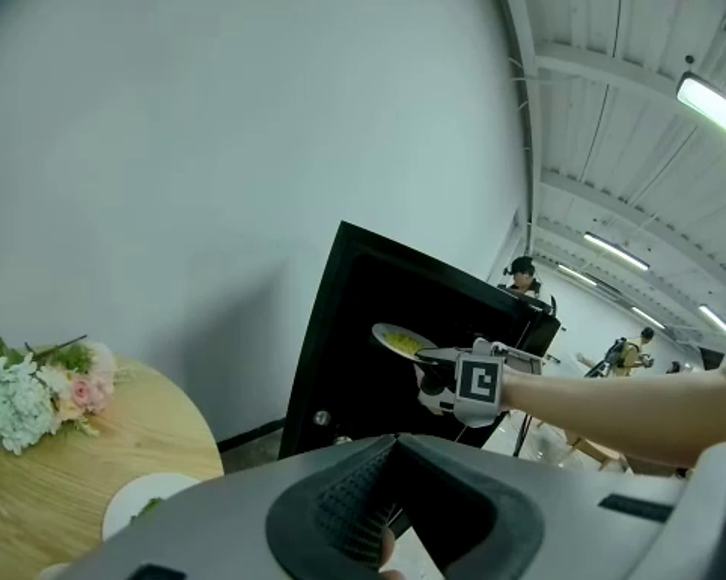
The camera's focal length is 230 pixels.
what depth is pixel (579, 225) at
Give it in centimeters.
That's 295.6 cm.
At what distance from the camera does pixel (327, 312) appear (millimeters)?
It's about 347 mm away.
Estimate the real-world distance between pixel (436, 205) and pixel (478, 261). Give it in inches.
It comes to 56.8 in.
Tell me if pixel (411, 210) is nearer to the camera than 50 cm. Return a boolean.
False
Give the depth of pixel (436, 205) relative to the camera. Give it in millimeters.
Somewhere near 1273 mm.
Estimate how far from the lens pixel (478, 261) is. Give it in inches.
That's 94.6 in.
